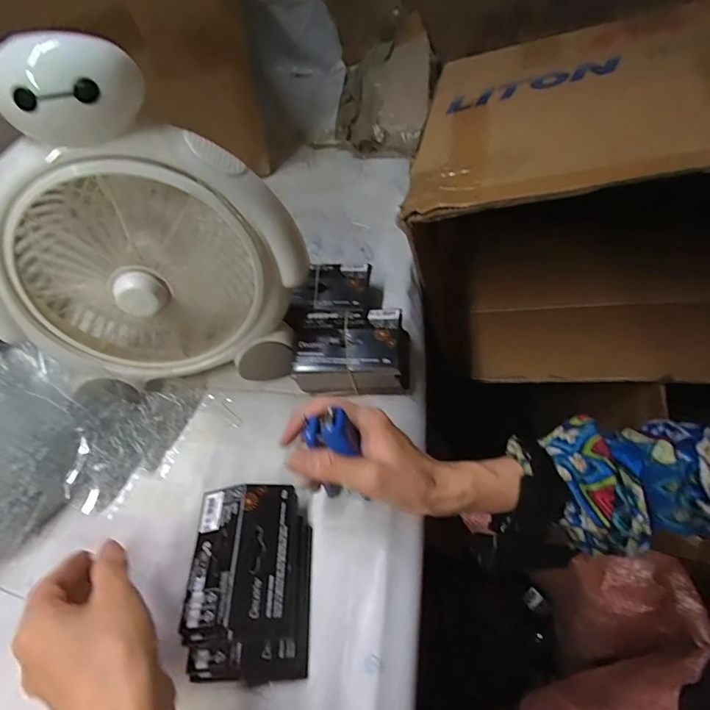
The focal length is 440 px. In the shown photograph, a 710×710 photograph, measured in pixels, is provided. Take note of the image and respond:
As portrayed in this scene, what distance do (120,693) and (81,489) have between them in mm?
212

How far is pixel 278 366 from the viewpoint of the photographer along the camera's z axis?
1.450 feet

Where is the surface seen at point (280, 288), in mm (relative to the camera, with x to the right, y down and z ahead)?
(-69, -62, 407)

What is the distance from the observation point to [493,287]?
0.749 m

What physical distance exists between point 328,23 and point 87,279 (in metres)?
0.763

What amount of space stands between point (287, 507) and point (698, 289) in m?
0.684

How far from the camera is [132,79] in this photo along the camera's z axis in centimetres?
29.2

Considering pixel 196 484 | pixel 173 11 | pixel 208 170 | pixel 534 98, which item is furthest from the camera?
pixel 534 98

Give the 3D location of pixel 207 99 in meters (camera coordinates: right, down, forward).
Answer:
(-0.193, -0.335, 0.577)

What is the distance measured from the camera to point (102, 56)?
271mm

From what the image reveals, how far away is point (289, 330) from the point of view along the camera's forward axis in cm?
45.7

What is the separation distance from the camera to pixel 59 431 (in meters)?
0.376

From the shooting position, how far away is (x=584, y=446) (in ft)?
1.105

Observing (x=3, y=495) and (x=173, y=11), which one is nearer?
(x=3, y=495)

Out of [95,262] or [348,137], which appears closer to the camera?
[95,262]

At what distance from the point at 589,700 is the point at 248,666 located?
32.3 centimetres

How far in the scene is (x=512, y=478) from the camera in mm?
334

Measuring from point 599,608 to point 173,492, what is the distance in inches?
16.45

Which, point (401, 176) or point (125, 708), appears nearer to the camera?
point (125, 708)

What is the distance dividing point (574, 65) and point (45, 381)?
31.27 inches

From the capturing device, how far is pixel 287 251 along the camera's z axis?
1.259ft

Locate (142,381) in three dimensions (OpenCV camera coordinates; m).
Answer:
(-0.201, 0.025, 0.416)

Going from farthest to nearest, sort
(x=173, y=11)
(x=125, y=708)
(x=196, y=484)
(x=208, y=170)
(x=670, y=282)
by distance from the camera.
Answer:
1. (x=670, y=282)
2. (x=173, y=11)
3. (x=196, y=484)
4. (x=208, y=170)
5. (x=125, y=708)
